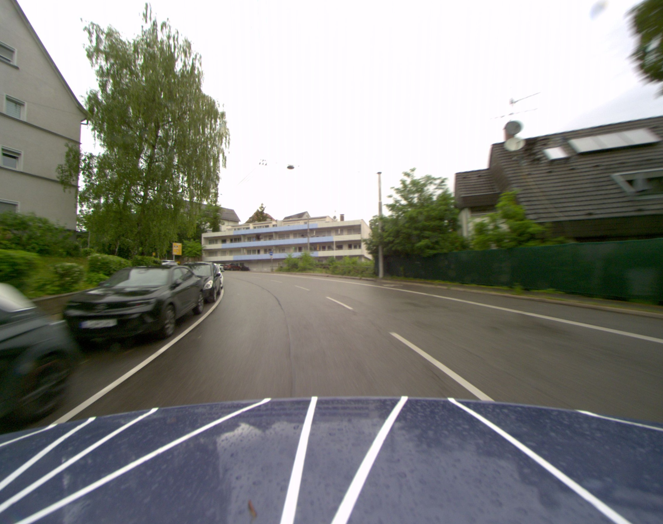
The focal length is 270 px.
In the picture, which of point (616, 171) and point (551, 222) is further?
point (616, 171)

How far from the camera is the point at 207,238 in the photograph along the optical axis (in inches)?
2373

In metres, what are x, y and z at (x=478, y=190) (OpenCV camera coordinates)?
(9.02, -4.43, 17.21)

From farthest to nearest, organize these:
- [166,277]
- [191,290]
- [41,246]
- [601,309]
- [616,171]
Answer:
[616,171]
[41,246]
[601,309]
[191,290]
[166,277]

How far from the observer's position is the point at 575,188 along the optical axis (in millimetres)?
13227

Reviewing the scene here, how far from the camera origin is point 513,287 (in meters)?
12.0

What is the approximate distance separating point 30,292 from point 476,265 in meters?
17.1

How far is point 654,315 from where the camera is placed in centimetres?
670

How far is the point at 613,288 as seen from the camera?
28.8 feet

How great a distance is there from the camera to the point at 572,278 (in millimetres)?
9754

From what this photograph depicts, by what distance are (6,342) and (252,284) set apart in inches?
660

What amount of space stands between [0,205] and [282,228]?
136 ft

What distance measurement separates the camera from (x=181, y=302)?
20.4 feet

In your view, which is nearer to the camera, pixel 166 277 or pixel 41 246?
pixel 166 277

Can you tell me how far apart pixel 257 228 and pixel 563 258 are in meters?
51.7

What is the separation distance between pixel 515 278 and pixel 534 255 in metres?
1.23

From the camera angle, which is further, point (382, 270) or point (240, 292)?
point (382, 270)

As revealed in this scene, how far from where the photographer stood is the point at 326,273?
28.8 m

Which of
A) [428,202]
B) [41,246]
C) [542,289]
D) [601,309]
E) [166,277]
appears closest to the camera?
[166,277]

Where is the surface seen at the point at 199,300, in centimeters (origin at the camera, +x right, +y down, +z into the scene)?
(-410, 119, 797)

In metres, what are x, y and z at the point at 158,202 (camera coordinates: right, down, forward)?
(-10.48, -3.58, 15.39)

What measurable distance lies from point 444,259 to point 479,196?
4.51 meters

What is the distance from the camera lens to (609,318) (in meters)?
7.16
